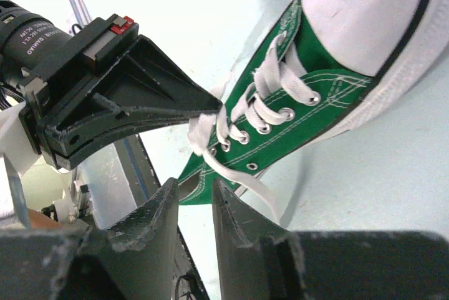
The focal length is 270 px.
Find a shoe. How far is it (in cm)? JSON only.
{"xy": [342, 55], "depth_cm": 14.0}
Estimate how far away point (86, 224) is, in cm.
106.9
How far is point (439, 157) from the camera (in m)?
0.150
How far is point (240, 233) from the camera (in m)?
0.074
